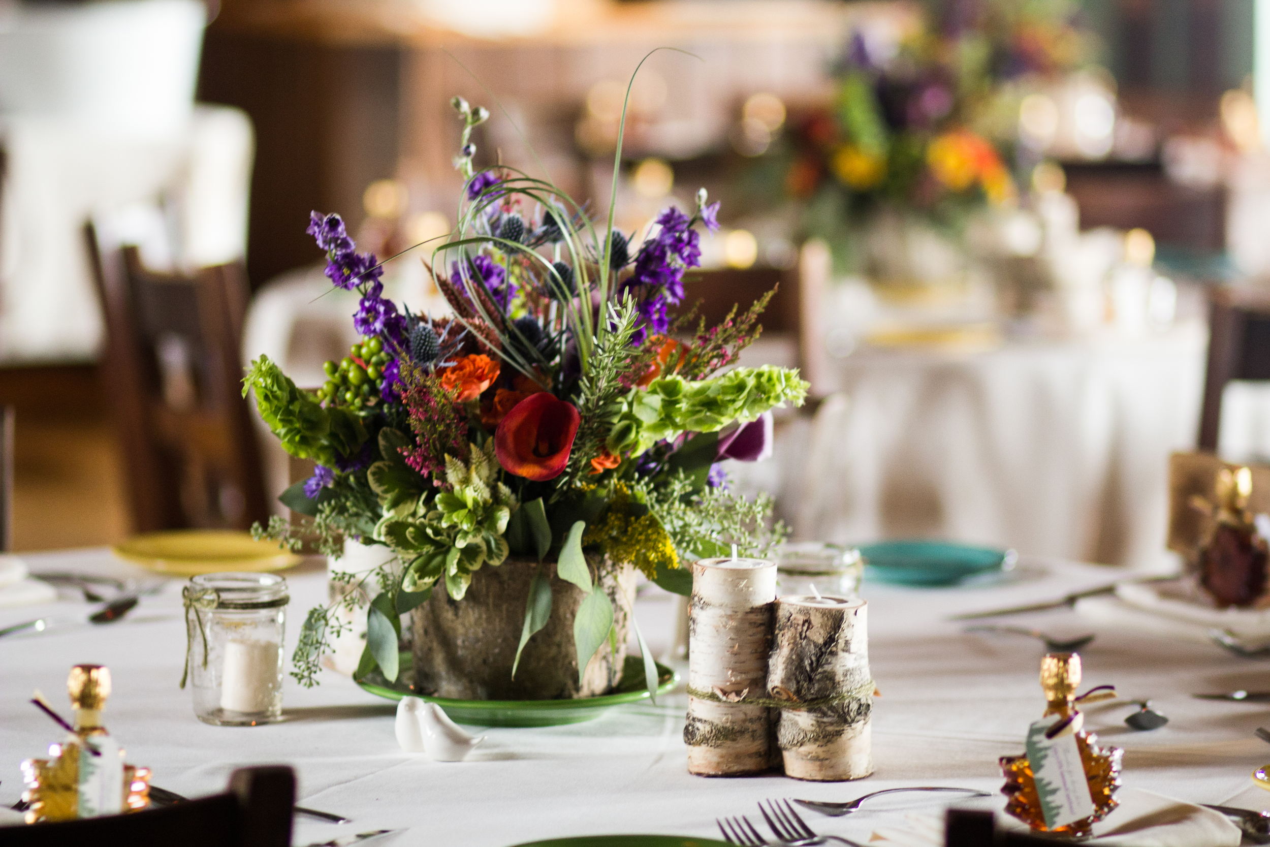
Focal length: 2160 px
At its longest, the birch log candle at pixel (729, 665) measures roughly 0.13 m.
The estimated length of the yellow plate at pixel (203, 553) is 0.17 m.
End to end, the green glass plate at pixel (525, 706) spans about 0.21 m.
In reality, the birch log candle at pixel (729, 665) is 0.05 m wide.
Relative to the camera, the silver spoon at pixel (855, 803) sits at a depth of 1.28 m.
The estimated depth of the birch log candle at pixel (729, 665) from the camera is 1.33 m.
